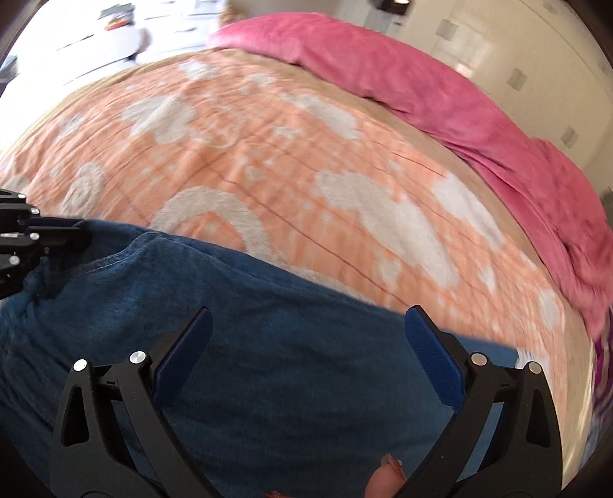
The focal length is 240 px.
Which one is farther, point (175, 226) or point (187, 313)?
point (175, 226)

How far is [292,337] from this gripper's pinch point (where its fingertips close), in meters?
0.02

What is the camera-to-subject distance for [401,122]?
1.510 feet

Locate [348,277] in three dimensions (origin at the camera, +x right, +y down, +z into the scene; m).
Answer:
(0.032, 0.025, 0.177)

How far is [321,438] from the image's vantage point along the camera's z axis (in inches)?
3.93

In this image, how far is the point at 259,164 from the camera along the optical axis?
0.720 feet

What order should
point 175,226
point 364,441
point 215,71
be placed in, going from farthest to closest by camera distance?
point 215,71 > point 175,226 > point 364,441

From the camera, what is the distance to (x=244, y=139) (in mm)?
236

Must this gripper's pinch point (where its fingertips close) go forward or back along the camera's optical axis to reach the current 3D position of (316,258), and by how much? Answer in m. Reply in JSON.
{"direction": "forward", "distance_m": 0.050}

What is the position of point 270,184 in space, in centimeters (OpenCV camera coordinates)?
(-3.2, -5.4, 20.8)

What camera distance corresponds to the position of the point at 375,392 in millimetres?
122

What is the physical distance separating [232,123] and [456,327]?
1.073 ft

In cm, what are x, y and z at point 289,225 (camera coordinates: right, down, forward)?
(-1.3, -1.5, 18.9)

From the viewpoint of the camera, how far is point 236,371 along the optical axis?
0.11 m

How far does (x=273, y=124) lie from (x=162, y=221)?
0.19 m

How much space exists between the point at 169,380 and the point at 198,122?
0.889 feet

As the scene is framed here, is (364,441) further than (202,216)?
No

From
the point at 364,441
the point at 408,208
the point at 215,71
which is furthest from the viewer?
the point at 215,71

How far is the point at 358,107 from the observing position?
405 millimetres

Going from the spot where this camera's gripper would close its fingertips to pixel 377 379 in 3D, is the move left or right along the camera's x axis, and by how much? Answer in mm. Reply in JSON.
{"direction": "right", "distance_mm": 45}

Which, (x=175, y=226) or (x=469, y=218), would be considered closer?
(x=175, y=226)

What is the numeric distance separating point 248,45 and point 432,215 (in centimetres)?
67.8

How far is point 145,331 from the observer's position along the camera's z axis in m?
0.10

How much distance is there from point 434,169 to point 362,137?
11.9 cm

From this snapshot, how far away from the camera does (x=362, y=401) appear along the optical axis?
0.12 metres

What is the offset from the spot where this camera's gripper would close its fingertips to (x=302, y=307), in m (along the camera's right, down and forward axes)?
(-0.003, 0.002, 0.012)

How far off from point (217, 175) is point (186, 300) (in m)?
0.12
